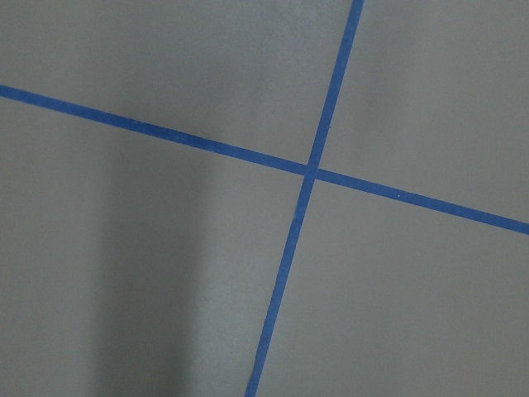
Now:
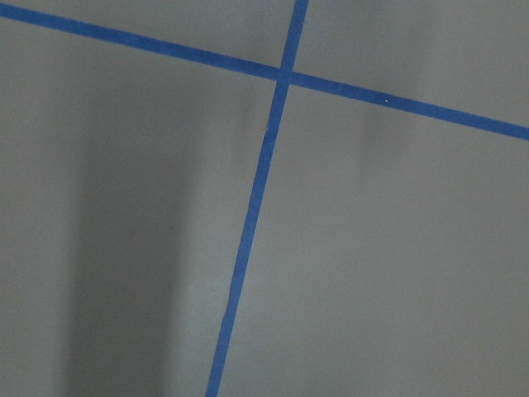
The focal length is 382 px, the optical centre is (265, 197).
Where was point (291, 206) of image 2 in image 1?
[313, 284]
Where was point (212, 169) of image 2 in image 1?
[245, 250]
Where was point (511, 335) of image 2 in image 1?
out of view
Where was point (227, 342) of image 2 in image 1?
out of view
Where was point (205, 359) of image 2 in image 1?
out of view
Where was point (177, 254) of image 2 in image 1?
[209, 323]
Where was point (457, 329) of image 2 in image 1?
out of view
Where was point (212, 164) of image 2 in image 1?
[245, 245]
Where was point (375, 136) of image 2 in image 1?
[389, 225]
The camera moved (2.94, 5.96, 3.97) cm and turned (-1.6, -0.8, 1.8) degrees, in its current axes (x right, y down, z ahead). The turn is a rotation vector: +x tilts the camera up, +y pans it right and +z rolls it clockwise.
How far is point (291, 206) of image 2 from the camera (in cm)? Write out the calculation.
In image 1: (313, 284)
Lens distortion: small
Corrected for the turn = (313, 284) rotated by (1.6, 0.8, -1.8) degrees = (321, 271)
Parallax in y = 271 − 206 = 65 px
Pixels from centre = 271 − 197 = 74 px
Depth = (focal length × move down − pixels from centre × move ahead) / parallax = (382 × 5.96 − 74 × 3.97) / 65 = (2276.72 − 293.78) / 65 = 1982.94 / 65 = 30.5 cm
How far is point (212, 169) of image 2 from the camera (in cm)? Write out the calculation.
In image 1: (245, 250)
Lens distortion: small
Corrected for the turn = (245, 250) rotated by (1.6, 0.8, -1.8) degrees = (252, 240)
Parallax in y = 240 − 169 = 71 px
Pixels from centre = 240 − 197 = 43 px
Depth = (focal length × move down − pixels from centre × move ahead) / parallax = (382 × 5.96 − 43 × 3.97) / 71 = (2276.72 − 170.71) / 71 = 2106.01 / 71 = 29.7 cm
